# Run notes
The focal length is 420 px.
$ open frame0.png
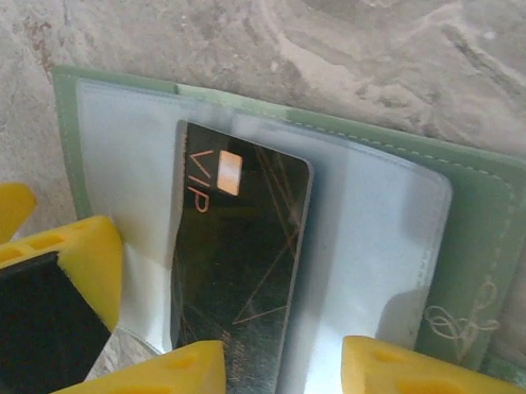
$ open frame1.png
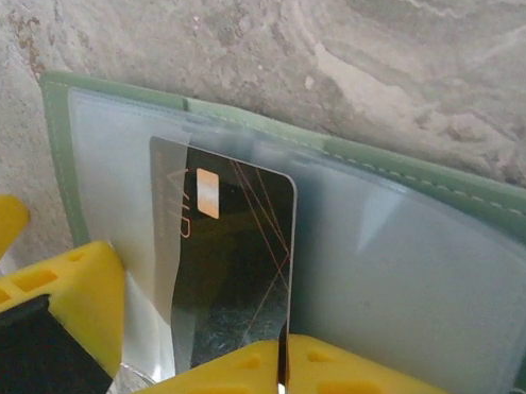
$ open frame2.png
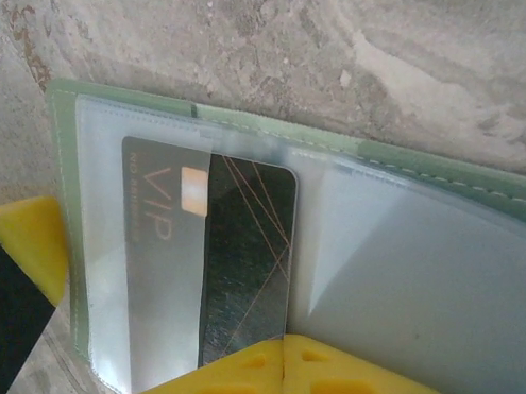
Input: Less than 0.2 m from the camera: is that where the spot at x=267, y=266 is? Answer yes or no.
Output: yes
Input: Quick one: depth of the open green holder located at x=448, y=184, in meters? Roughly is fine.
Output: 0.07
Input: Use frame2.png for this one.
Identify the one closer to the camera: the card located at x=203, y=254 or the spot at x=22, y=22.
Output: card located at x=203, y=254
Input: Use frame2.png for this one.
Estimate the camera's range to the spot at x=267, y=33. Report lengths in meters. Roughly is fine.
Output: 0.09
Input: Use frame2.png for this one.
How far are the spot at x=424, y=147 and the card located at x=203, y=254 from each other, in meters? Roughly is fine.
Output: 0.06
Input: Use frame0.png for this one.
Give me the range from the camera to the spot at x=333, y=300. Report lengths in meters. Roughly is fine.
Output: 0.11
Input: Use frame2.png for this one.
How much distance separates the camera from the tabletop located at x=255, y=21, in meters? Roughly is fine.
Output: 0.09
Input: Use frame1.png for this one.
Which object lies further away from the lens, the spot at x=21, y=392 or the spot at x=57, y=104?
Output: spot at x=57, y=104
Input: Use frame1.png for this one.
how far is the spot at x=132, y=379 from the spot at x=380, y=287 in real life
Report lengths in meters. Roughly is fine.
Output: 0.12
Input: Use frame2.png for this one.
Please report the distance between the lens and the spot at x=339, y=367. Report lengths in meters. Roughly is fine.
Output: 0.07
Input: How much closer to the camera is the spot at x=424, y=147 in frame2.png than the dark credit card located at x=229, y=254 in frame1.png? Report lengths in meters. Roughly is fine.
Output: 0.04
